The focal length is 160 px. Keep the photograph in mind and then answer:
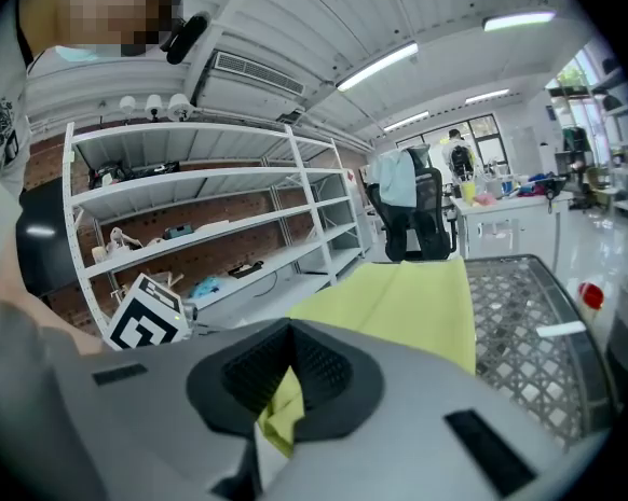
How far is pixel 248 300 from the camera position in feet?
5.624

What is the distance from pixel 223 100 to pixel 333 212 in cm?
229.1

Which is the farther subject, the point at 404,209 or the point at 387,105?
the point at 387,105

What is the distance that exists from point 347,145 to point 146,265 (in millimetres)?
4821

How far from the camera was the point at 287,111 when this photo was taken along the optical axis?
1.926 metres

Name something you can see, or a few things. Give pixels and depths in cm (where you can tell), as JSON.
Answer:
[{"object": "table", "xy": [529, 321]}, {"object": "draped office chair", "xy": [415, 209]}, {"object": "tablecloth", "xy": [411, 301], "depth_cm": 37.2}]

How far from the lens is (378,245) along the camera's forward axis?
3010mm

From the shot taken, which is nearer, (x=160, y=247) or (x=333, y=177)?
(x=160, y=247)

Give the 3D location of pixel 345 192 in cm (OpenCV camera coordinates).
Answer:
(51.7, -91.9, 249.3)

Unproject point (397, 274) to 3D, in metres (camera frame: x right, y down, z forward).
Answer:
(0.275, 0.079, 0.513)

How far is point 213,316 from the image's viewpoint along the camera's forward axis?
1.401 meters

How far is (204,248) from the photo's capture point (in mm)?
1421

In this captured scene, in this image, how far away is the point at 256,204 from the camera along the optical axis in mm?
1918

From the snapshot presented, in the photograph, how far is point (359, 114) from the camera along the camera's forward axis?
303.1 cm

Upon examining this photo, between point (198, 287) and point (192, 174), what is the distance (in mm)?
786

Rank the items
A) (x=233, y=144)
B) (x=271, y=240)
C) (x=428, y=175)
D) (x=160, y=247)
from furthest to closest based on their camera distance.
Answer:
(x=271, y=240) > (x=233, y=144) > (x=428, y=175) > (x=160, y=247)

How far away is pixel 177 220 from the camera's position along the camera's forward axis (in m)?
1.220

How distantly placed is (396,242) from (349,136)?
338.2 centimetres
